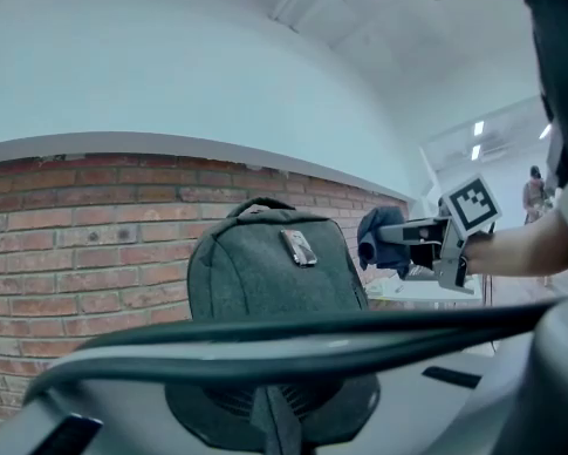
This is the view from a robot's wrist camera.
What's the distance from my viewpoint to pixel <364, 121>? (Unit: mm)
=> 1110 millimetres
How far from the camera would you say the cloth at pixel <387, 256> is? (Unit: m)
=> 0.286 metres
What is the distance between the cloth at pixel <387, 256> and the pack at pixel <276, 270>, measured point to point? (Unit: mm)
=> 200 millimetres
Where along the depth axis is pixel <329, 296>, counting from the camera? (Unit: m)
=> 0.232 metres
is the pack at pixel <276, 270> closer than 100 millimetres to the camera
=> No
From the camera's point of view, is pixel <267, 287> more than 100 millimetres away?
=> Yes
